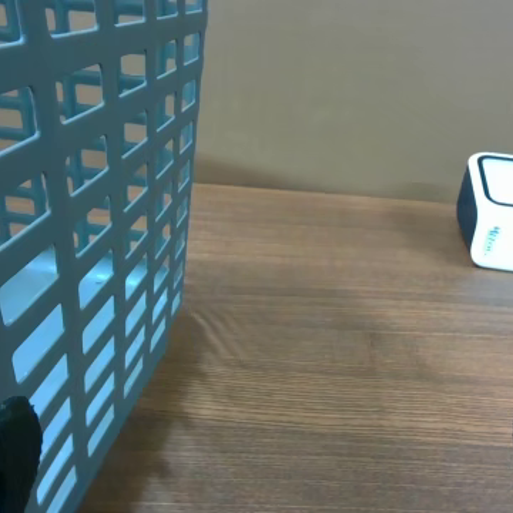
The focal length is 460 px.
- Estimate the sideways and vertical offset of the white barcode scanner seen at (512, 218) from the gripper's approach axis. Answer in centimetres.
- 23.0 cm to the right, then 9.5 cm down.
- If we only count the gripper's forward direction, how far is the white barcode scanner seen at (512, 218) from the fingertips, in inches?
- About 14.1 in.
